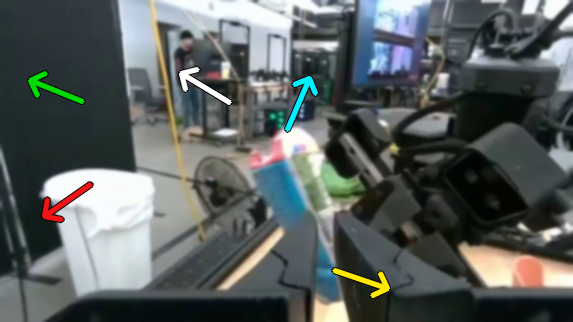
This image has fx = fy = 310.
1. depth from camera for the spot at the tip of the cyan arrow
Close to 5.04 metres.
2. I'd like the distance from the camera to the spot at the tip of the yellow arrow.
It's 0.06 metres away.
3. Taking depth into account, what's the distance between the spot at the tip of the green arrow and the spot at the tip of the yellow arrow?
About 2.05 metres apart.
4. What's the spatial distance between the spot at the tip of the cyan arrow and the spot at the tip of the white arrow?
Looks like 2.02 metres.
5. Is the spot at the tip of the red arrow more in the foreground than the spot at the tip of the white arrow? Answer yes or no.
yes
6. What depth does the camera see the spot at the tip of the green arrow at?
Around 1.57 metres.
